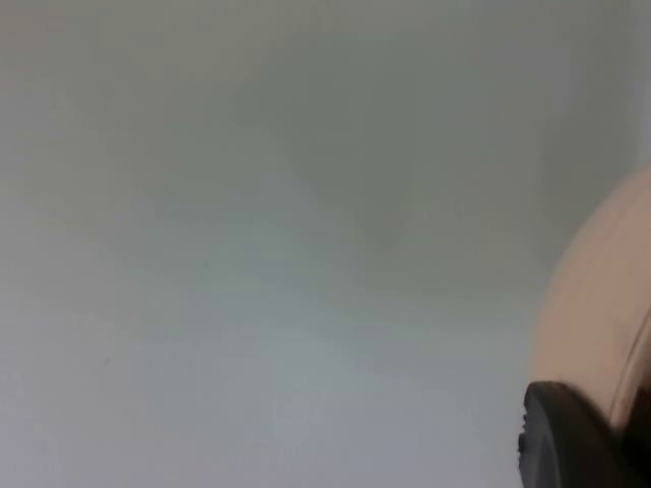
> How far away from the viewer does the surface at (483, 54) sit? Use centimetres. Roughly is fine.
24 cm
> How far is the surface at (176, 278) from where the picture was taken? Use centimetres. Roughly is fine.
23 cm
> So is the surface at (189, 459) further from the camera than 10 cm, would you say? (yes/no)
yes
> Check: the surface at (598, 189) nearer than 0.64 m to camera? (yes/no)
yes
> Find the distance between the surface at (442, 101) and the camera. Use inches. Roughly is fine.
9 in
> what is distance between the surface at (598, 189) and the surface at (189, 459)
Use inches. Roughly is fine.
8 in
